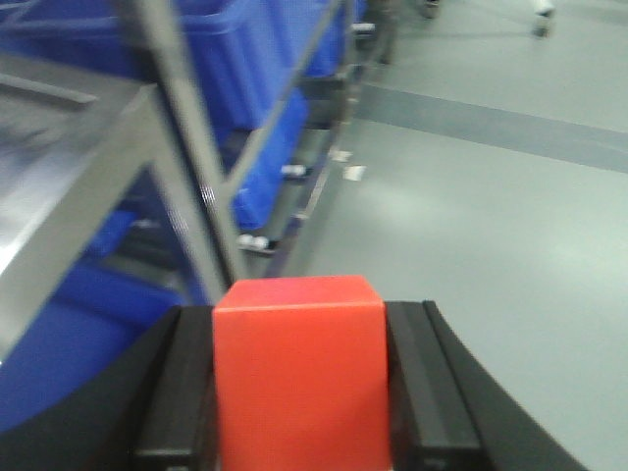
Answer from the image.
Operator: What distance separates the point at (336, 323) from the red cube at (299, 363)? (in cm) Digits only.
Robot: 1.1
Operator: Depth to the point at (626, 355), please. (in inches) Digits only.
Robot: 45.3
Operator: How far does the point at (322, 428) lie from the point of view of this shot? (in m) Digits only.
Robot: 0.101
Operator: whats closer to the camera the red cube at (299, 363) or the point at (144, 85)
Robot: red cube at (299, 363)
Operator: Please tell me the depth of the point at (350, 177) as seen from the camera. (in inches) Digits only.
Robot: 60.4
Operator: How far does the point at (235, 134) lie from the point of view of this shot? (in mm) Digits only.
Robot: 713
